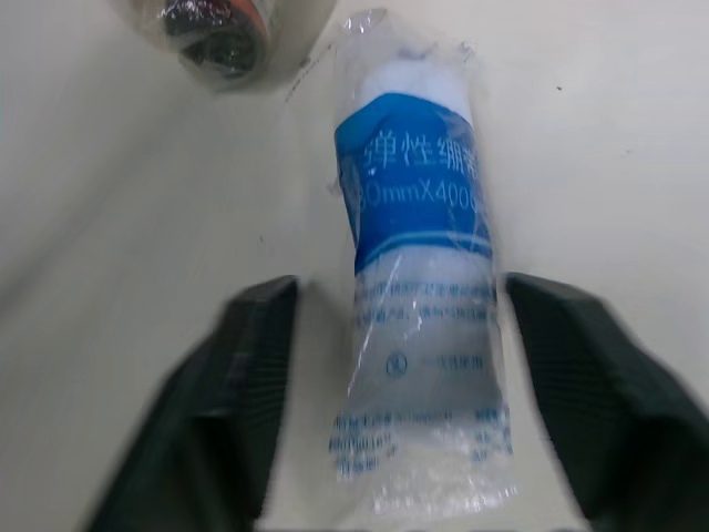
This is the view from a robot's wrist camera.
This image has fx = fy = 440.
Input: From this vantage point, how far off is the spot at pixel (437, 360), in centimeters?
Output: 8.6 centimeters
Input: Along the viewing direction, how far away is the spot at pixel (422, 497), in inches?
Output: 3.4 inches
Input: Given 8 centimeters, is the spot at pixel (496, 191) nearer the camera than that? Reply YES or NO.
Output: NO
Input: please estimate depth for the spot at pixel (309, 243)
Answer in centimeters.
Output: 11.9 centimeters
